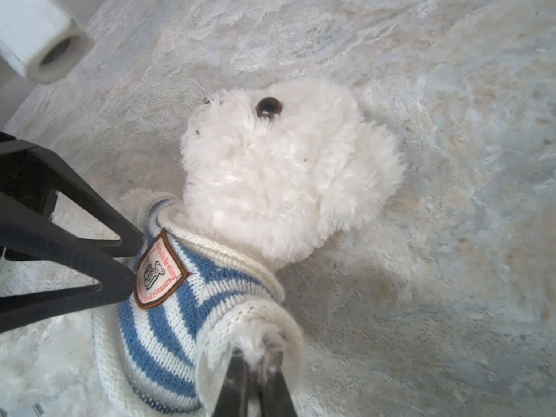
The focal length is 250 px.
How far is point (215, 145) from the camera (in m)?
0.142
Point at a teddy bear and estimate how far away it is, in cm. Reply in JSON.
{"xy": [294, 170], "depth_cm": 14.0}
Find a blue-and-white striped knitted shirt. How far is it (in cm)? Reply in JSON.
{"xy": [160, 331], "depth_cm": 12.2}
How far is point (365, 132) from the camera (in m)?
0.156
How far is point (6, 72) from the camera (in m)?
0.105
